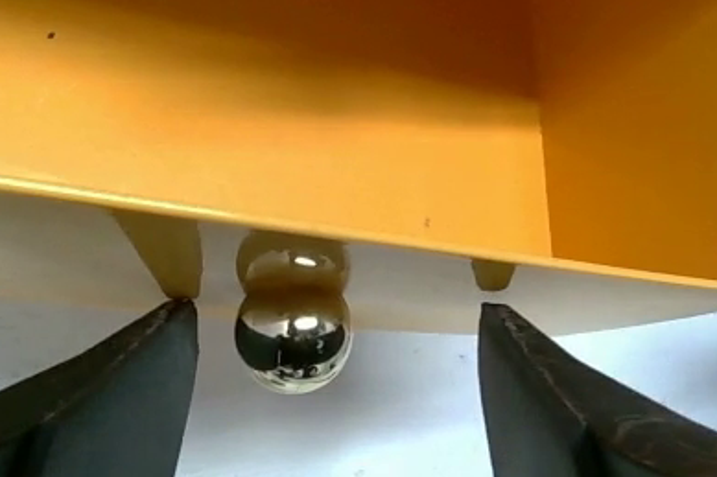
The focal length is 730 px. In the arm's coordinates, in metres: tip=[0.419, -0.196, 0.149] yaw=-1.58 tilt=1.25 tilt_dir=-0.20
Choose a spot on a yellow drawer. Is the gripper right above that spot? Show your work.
Yellow drawer: pixel (109, 35)
Going straight down, the gripper lands at: (334, 318)
Offset right in the picture ≈ -0.046 m
Offset up in the picture ≈ 0.072 m
Picture right, in the arm's axes = (cos(yaw), sin(yaw)) = (cos(-1.58), sin(-1.58)) = (-0.009, -1.000)
Picture up, in the arm's axes = (-sin(yaw), cos(yaw)) = (1.000, -0.009)
Move = offset right * picture right + offset up * picture up = -0.046 * (-0.009, -1.000) + 0.072 * (1.000, -0.009) = (0.072, 0.045) m
Target = tip + move = (0.419, -0.196) + (0.072, 0.045) = (0.491, -0.151) m
Length of the move = sqrt(0.072^2 + 0.045^2) = 0.085 m
Lined up (within 0.02 m)? 0.085 >= 0.02, so no
